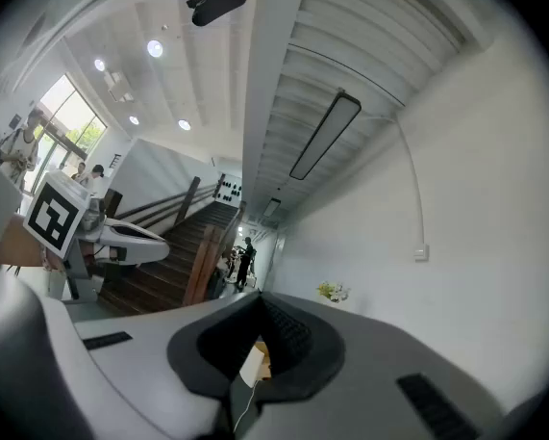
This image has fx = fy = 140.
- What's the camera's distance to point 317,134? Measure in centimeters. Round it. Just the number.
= 119
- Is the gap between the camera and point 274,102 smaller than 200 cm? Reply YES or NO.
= YES
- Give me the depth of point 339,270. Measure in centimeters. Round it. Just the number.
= 138
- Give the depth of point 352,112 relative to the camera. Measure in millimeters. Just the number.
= 886
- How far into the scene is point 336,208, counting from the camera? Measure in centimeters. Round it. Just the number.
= 182
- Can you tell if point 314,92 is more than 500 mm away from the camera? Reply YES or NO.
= YES
